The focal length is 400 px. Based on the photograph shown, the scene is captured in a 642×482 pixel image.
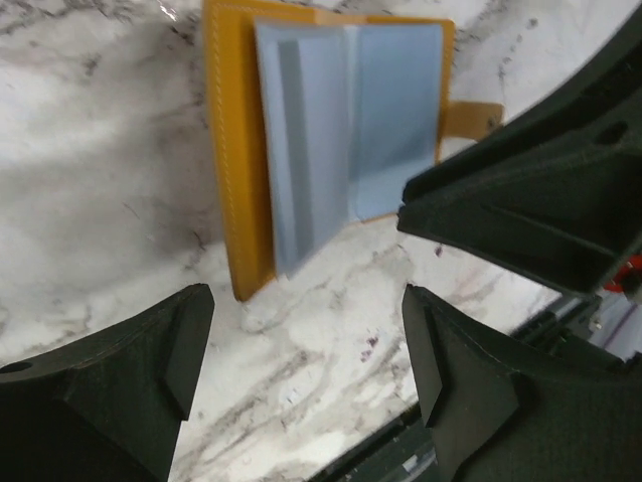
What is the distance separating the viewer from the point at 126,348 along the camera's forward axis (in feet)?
0.281

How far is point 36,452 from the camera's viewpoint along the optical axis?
6.1cm

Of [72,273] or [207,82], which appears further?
[72,273]

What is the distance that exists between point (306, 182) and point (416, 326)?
0.242ft

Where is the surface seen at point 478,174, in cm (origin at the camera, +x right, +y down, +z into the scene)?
(6.2, -2.6, 15.4)

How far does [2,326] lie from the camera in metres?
0.147

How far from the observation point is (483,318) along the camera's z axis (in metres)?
0.349

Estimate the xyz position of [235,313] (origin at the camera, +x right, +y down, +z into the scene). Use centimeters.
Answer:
(-4.4, 3.7, 20.3)

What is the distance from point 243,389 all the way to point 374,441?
15.9 centimetres

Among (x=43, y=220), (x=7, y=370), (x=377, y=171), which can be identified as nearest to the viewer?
(x=7, y=370)

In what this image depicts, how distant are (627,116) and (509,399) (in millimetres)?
105

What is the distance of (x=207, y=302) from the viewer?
5.64 inches

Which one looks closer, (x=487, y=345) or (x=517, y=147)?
(x=487, y=345)

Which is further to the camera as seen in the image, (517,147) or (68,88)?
(517,147)

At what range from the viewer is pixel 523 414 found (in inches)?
2.36

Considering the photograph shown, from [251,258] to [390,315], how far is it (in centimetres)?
15.5

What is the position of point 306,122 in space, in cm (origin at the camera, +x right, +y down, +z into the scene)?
(-0.6, -4.7, 15.6)

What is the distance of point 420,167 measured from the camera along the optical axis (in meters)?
0.223

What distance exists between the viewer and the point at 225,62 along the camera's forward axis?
0.386 ft

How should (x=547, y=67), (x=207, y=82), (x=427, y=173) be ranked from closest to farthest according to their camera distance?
(x=207, y=82), (x=427, y=173), (x=547, y=67)

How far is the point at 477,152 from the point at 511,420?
0.127 meters

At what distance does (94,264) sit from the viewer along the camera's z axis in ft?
0.517

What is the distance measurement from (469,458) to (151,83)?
0.510ft
